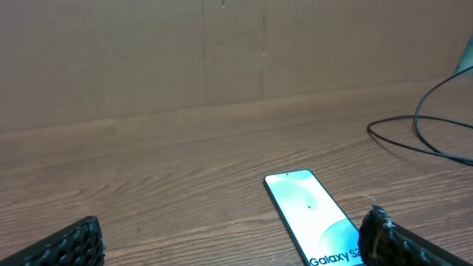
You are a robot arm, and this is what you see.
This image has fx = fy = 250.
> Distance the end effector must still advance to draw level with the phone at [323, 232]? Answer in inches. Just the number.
5.6
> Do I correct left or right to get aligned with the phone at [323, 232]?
right
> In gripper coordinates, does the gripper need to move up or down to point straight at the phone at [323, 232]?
down
